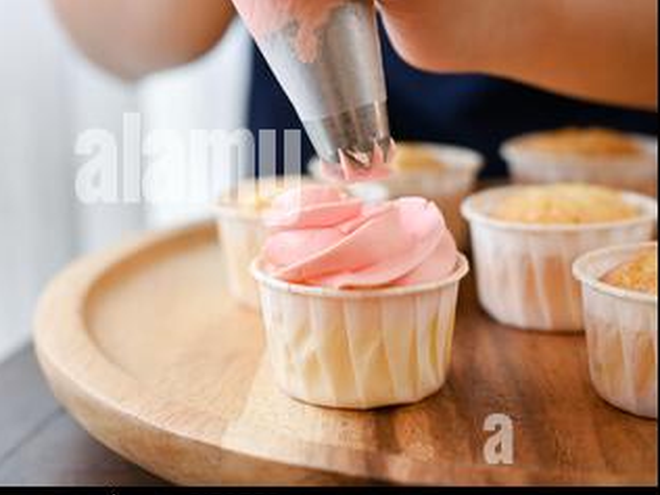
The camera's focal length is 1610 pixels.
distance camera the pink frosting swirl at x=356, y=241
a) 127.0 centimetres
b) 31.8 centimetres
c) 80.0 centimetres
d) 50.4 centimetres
d
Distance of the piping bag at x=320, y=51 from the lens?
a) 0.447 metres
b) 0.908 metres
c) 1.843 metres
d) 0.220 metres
a
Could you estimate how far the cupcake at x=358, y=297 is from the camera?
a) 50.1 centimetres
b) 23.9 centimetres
a
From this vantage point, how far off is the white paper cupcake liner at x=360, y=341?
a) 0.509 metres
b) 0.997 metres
a
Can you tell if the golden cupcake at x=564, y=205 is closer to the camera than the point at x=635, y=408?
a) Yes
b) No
b
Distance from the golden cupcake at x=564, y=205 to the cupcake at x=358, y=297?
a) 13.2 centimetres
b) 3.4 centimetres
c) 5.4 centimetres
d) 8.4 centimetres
a
